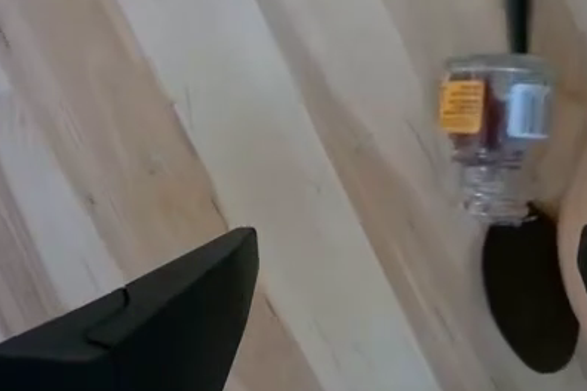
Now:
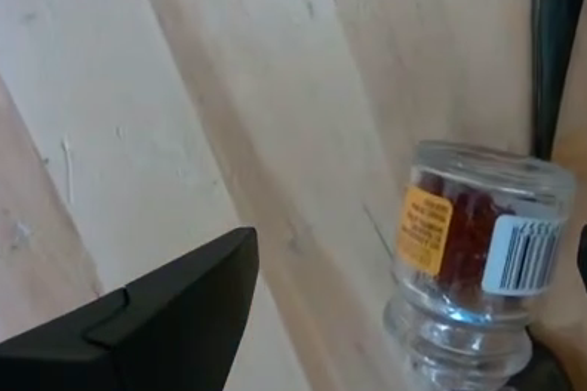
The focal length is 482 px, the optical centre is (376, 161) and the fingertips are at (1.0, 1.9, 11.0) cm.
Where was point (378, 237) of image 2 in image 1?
[417, 138]
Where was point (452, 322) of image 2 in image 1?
[490, 163]
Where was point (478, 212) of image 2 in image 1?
[499, 86]
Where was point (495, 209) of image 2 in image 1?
[510, 82]
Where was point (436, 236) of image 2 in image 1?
[474, 106]
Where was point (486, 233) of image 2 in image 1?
[507, 98]
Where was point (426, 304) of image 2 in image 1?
[470, 156]
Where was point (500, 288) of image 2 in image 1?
[520, 133]
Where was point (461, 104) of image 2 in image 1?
[460, 33]
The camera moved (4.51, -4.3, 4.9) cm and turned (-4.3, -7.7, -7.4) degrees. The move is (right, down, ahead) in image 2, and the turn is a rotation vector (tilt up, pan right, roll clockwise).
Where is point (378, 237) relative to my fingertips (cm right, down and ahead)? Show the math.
In image 1: (417, 138)
Lens distortion: small
Corrected for the turn = (417, 138) rotated by (4.3, 7.7, 7.4) degrees = (489, 111)
Disparity in y = 111 - 237 = -126 px
Pixels from centre = 111 - 161 = -50 px
Depth = (focal length × move down - pixels from centre × move ahead) / disparity = (482 × (-4.3) - (-50) × 4.9) / (-126) = (-2072.6 - (-245)) / (-126) = -1827.6 / (-126) = 14.5 cm
Right of the camera = (x - centre x) × depth / focal length = (378 - 376) × 14.5 / 482 = 0.1 cm
Down from the camera = (y - centre y) × depth / focal length = (237 - 161) × 14.5 / 482 = 2.3 cm
Offset = (right, down, depth) - fingertips = (0.1, 2.3, 14.5) - (1.0, 1.9, 11.0) = (-0.9, 0.4, 3.5) cm
Would the fingertips close on that exact spot? no
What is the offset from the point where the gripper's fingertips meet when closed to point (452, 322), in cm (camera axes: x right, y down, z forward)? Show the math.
In image 1: (490, 163)
Lens distortion: small
Corrected for the turn = (490, 163) rotated by (4.3, 7.7, 7.4) degrees = (562, 146)
Disparity in y = 146 - 322 = -176 px
Pixels from centre = 146 - 161 = -15 px
Depth = (focal length × move down - pixels from centre × move ahead) / disparity = (482 × (-4.3) - (-15) × 4.9) / (-176) = (-2072.6 - (-73.5)) / (-176) = -1999.1 / (-176) = 11.4 cm
Right of the camera = (x - centre x) × depth / focal length = (452 - 376) × 11.4 / 482 = 1.8 cm
Down from the camera = (y - centre y) × depth / focal length = (322 - 161) × 11.4 / 482 = 3.8 cm
Offset = (right, down, depth) - fingertips = (1.8, 3.8, 11.4) - (1.0, 1.9, 11.0) = (0.8, 1.9, 0.4) cm
Would the fingertips close on that exact spot? no
